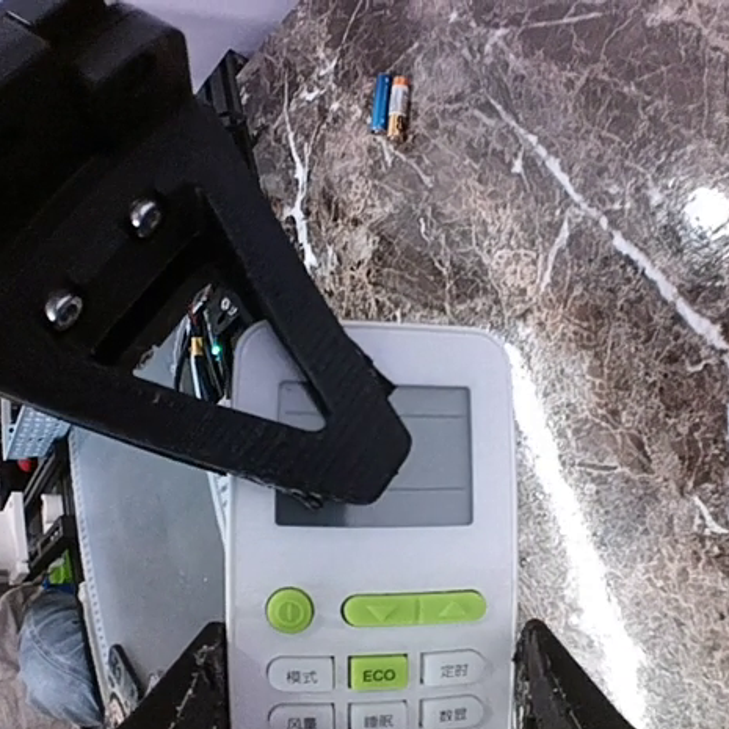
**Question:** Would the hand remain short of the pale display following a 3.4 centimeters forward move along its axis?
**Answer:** No.

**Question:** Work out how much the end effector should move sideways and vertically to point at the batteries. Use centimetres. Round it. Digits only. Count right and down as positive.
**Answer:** +1, -11

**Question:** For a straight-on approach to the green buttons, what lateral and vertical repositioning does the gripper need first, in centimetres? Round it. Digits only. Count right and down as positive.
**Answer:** +1, -1

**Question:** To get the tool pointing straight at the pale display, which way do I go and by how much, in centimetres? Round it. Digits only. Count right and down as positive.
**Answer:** +1, -4

